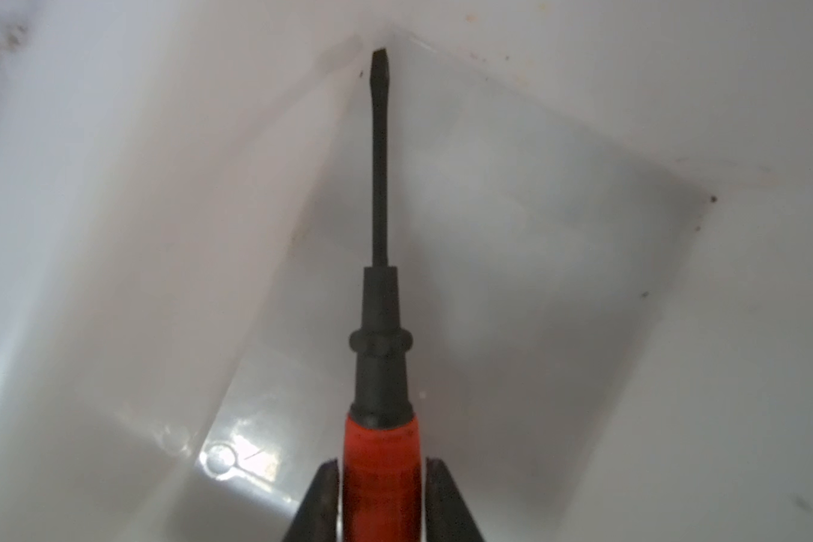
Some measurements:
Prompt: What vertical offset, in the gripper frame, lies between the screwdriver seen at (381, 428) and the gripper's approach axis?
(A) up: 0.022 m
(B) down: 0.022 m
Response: A

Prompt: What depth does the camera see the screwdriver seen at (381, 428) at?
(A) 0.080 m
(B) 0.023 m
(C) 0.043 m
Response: A

